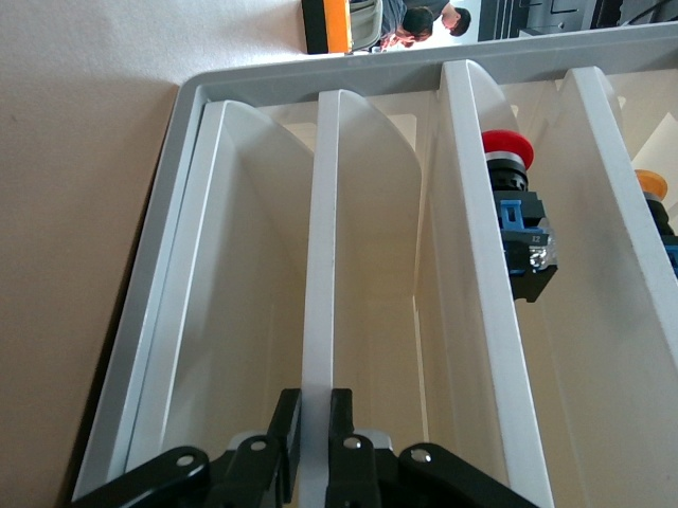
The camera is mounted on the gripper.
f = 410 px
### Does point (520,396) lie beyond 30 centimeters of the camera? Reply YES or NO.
NO.

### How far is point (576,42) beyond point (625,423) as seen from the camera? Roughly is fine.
About 4 centimeters.

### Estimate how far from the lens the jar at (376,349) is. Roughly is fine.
Not in this picture.

